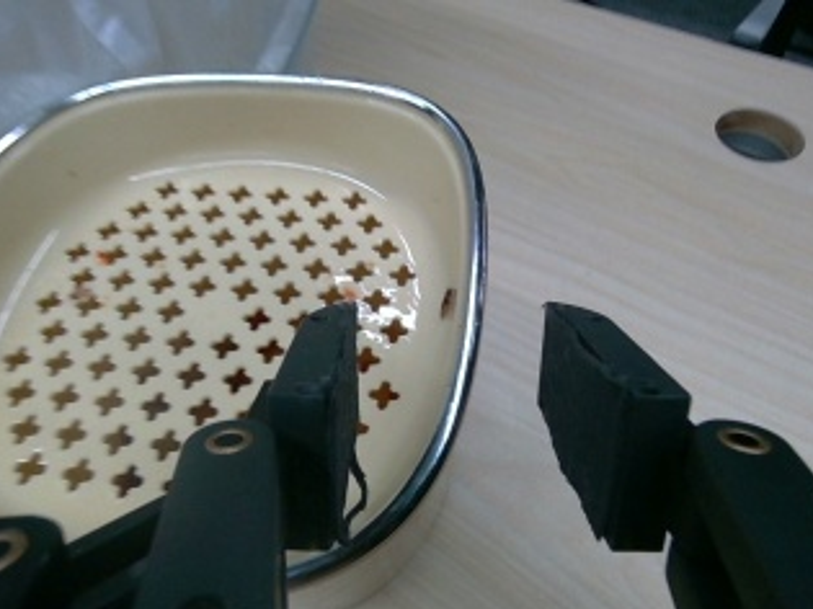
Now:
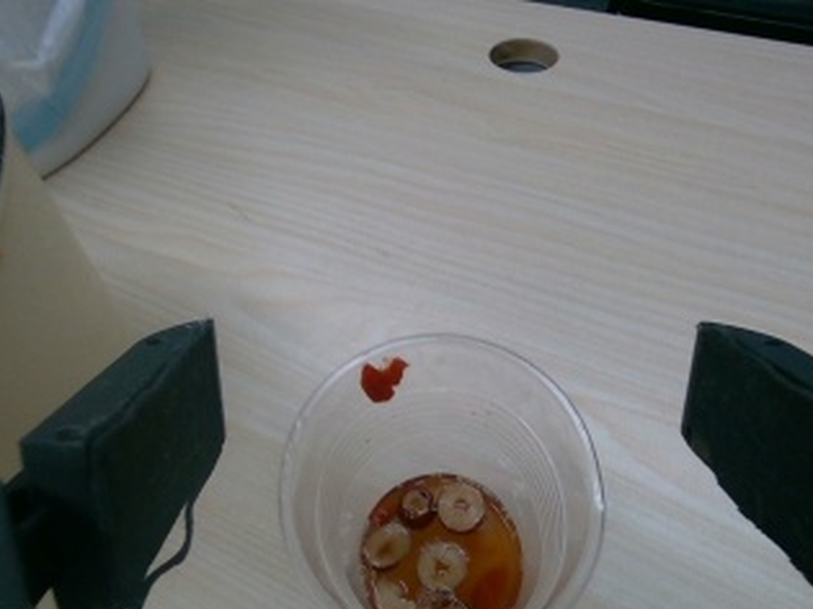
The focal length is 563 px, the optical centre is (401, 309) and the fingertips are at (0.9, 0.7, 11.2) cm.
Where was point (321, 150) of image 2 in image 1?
[523, 245]
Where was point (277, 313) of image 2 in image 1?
[487, 477]
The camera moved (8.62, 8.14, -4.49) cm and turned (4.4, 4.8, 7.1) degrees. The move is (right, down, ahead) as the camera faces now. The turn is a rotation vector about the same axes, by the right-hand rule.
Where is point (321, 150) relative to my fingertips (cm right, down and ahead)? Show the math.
Match in image 1: (523, 245)
Lens distortion: small
With the camera's turn undone = (523, 245) rotated by (-4.4, -4.8, -7.1) degrees = (468, 278)
Parallax in x = 468 - 321 = 147 px
Pixels from centre = 468 - 401 = 67 px
Depth = (focal length · move right - pixels from centre · move ahead) / parallax = (563 · 8.62 - 67 · (-4.49)) / 147 = (4853.06 - (-300.83)) / 147 = 5153.89 / 147 = 35.1 cm
Right of the camera = (x - centre x) · depth / focal length = (321 - 401) · 35.1 / 563 = -5.0 cm
Down from the camera = (y - centre y) · depth / focal length = (150 - 309) · 35.1 / 563 = -9.9 cm
From the fingertips = (right, down, depth) - fingertips = (-5.0, -9.9, 35.1) - (0.9, 0.7, 11.2) = (-5.9, -10.6, 23.9) cm
Between the fingers? no
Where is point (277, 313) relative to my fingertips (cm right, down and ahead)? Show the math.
Match in image 1: (487, 477)
Lens distortion: small
With the camera's turn undone = (487, 477) rotated by (-4.4, -4.8, -7.1) degrees = (464, 514)
Parallax in y = 514 - 313 = 201 px
Pixels from centre = 514 - 309 = 205 px
Depth = (focal length · move down - pixels from centre · move ahead) / parallax = (563 · 8.14 - 205 · (-4.49)) / 201 = (4582.82 - (-920.45)) / 201 = 5503.27 / 201 = 27.4 cm
Right of the camera = (x - centre x) · depth / focal length = (277 - 401) · 27.4 / 563 = -6.0 cm
Down from the camera = (y - centre y) · depth / focal length = (313 - 309) · 27.4 / 563 = 0.2 cm
From the fingertips = (right, down, depth) - fingertips = (-6.0, 0.2, 27.4) - (0.9, 0.7, 11.2) = (-6.9, -0.5, 16.2) cm
Between the fingers? no
